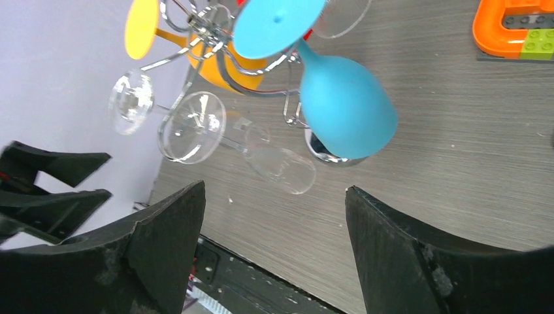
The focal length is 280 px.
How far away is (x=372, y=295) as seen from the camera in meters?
0.107

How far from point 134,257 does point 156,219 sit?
0.018m

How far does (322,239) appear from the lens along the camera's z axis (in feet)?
1.637

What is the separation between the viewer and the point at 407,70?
47.4 cm

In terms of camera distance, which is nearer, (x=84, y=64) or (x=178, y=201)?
(x=178, y=201)

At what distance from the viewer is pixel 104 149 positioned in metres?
0.786

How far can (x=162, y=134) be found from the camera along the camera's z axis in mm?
242

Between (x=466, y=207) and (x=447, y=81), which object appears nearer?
(x=466, y=207)

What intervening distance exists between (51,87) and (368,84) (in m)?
0.759

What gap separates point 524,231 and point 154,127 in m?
0.901

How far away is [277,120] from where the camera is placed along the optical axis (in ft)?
2.026

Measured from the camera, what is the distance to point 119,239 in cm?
7.4

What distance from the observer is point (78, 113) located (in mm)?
720

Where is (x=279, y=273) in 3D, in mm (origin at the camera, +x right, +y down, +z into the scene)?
(3, 218, 533)

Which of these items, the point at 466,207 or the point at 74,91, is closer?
the point at 466,207

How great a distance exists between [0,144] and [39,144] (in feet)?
0.216

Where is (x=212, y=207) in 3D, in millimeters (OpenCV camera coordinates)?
(-158, 118, 677)

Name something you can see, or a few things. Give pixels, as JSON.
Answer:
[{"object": "opaque blue wine glass", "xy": [346, 108]}]
